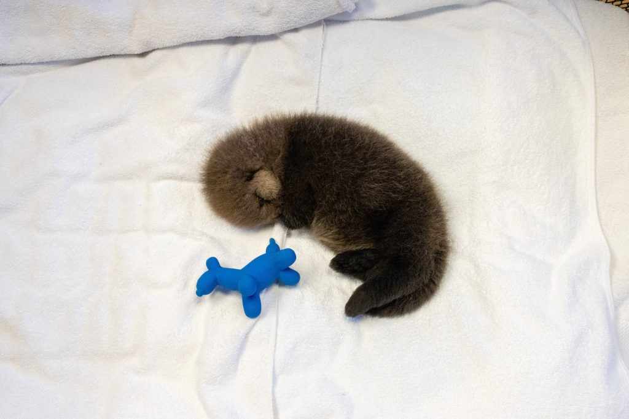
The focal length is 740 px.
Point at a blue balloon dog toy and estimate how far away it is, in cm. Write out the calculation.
Location: (252, 276)
Opposite edges: (198, 290), (294, 261)
Span in the image = sqrt((294 - 198)^2 + (290 - 261)^2) = 100 px
Real span ≈ 12.4 cm
Distance from the camera = focal length * real span / span in the image = 740 * 12.4 / 100 = 91.8 cm
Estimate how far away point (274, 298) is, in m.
0.944
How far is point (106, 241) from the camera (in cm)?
99.9
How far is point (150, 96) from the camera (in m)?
1.066
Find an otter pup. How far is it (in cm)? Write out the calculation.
Location: (338, 202)
Opposite edges: (227, 134), (444, 268)
Span in the image = sqrt((444 - 227)^2 + (268 - 134)^2) = 255 px
Real span ≈ 32.4 cm
Distance from the camera = focal length * real span / span in the image = 740 * 32.4 / 255 = 94.0 cm
